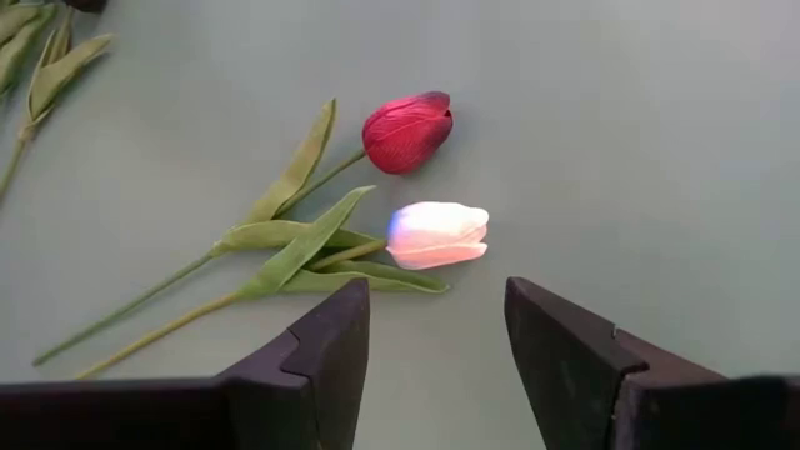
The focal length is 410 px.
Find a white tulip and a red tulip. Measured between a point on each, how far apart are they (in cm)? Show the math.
White tulip: pixel (436, 235), depth ≈ 17.9 cm
Red tulip: pixel (409, 131), depth ≈ 19.1 cm
Difference across the image ≈ 5.0 cm
Depth difference = 19.1 − 17.9 = 1.2 cm
Straight-line distance = √(difference across the image² + depth difference²) = √(5.0² + 1.2²) = 5.1 cm
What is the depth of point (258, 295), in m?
0.234
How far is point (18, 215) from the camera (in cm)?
31.8
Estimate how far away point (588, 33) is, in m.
0.197
